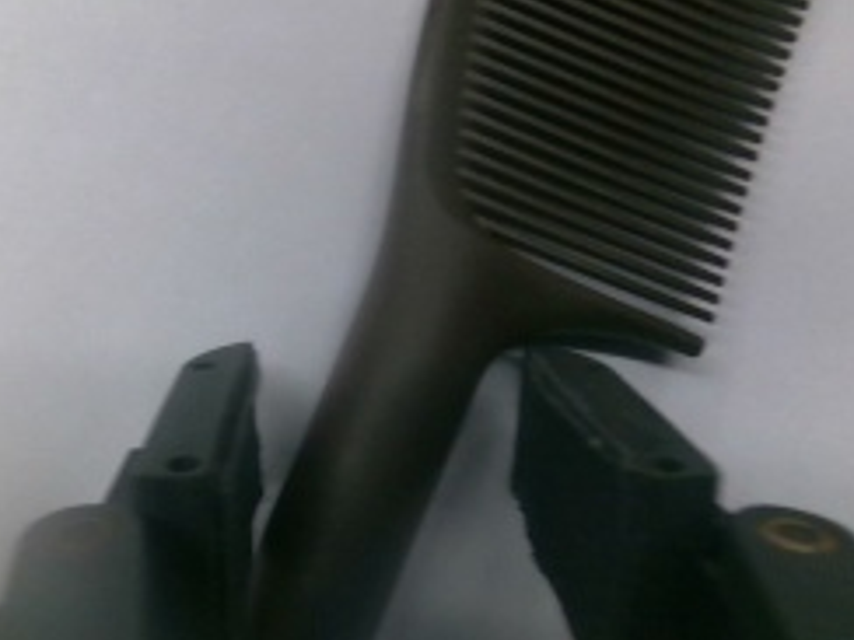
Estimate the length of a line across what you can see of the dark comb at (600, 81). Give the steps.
Real span ≈ 4.3 cm
Endpoints: (469, 40), (762, 132)
Apparent span = √((762 − 469)² + (132 − 40)²) = 307 px
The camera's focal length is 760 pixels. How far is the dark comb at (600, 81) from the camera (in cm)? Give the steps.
Distance from the camera = focal length × real span / apparent span = 760 × 4.3 / 307 = 10.6 cm
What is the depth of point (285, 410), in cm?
11.0
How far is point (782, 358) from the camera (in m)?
0.10
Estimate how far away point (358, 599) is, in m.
0.10
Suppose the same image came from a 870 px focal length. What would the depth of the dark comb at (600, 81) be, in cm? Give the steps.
Distance from the camera = focal length × real span / apparent span = 870 × 4.3 / 307 = 12.2 cm
